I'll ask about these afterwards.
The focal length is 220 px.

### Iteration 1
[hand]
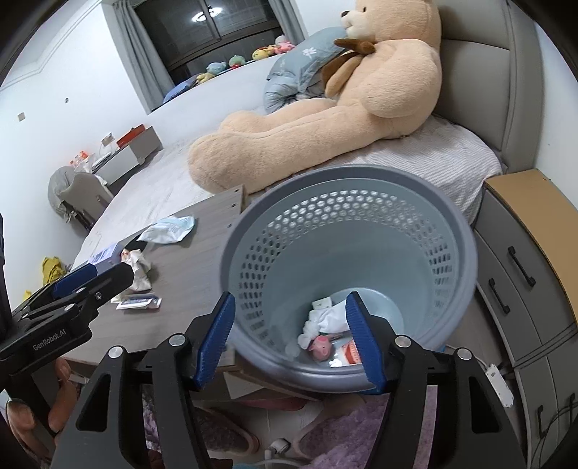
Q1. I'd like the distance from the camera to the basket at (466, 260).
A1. Approximately 13.7 centimeters

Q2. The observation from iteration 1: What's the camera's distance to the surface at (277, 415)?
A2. Approximately 59.8 centimeters


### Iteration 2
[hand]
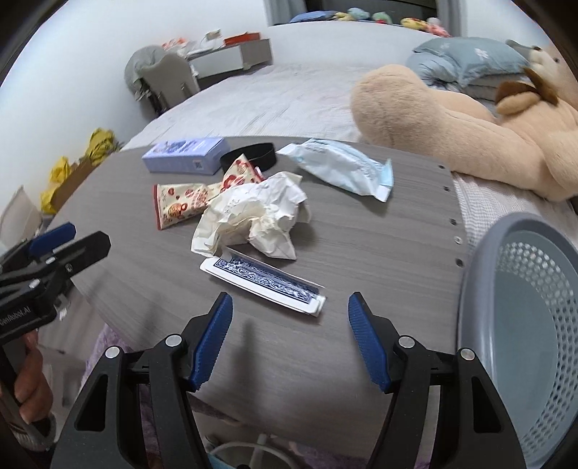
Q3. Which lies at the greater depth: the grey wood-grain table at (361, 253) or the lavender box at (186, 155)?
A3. The lavender box

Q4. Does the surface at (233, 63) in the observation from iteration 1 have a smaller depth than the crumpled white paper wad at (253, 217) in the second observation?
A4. No

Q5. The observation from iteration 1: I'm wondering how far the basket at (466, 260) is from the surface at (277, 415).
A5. Approximately 75.4 centimeters


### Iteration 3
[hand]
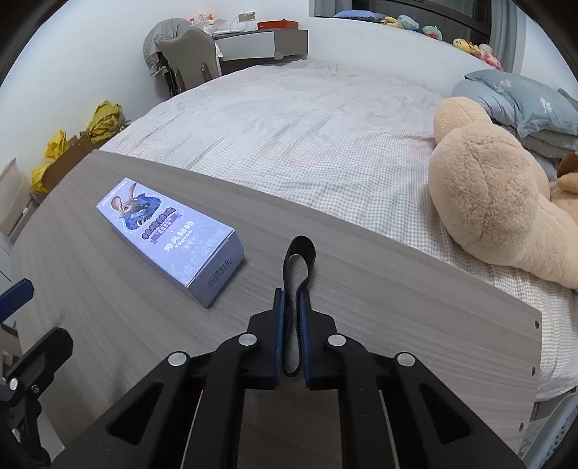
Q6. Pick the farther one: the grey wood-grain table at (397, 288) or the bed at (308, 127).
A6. The bed

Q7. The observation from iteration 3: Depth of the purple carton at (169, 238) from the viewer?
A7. Approximately 12.0 centimeters

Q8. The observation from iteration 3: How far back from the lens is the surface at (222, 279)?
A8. Approximately 12.9 centimeters

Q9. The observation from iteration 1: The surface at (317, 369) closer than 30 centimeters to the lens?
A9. Yes

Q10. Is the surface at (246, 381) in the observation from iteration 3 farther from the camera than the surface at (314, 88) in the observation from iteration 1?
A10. No

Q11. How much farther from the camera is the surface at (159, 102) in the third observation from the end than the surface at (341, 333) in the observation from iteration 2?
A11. 129.6 centimeters

